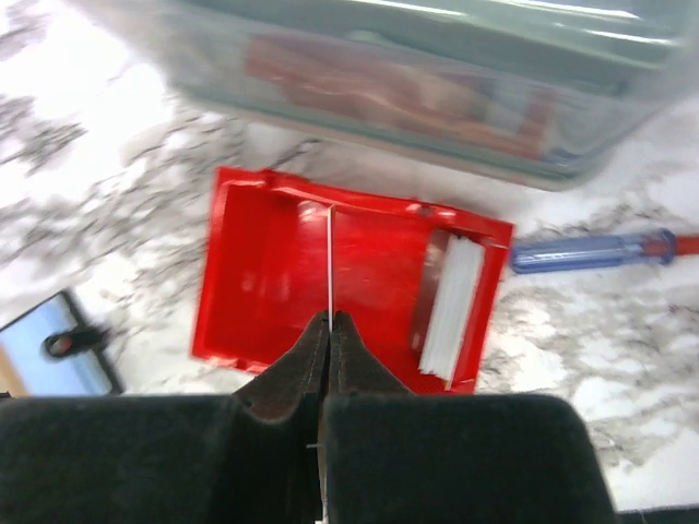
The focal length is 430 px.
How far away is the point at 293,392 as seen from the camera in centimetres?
7.9

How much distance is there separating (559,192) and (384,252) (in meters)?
0.126

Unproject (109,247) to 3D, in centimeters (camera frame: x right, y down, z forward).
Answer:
(-20.5, -1.5, 35.8)

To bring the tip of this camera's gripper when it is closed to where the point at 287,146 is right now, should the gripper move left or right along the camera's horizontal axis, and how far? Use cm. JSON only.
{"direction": "left", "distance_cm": 4.3}

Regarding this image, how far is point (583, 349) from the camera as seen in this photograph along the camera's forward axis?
297 millimetres

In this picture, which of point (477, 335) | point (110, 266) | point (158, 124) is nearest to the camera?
point (477, 335)

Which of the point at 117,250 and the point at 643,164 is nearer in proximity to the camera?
the point at 643,164

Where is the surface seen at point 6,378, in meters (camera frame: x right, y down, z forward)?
(-0.316, 0.103, 0.386)

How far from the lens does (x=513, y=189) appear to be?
0.965 feet

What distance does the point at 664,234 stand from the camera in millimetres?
265

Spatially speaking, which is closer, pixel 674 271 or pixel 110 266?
pixel 674 271

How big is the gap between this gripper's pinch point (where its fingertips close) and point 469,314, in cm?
13.3

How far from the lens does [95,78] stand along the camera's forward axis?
34.3 cm

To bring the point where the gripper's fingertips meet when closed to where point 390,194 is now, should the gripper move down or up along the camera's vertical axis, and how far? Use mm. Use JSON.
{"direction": "up", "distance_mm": 70}

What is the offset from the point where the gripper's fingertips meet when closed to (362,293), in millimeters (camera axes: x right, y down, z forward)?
(13, 1, 171)

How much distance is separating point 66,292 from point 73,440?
41.0 centimetres

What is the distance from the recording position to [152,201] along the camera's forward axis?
1.134ft

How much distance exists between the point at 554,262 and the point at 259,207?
196 mm

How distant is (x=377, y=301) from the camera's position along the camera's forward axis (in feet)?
1.045

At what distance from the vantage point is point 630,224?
282 mm

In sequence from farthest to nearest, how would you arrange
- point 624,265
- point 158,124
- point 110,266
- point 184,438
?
point 110,266, point 158,124, point 624,265, point 184,438

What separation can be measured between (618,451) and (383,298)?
19.8 cm

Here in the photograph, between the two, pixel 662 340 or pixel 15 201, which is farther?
pixel 15 201

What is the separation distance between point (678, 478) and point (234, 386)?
333 millimetres

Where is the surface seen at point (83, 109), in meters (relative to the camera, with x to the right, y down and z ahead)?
(-0.222, -0.128, 0.348)

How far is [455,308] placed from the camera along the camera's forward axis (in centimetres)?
25.5

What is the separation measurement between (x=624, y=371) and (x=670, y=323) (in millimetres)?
44
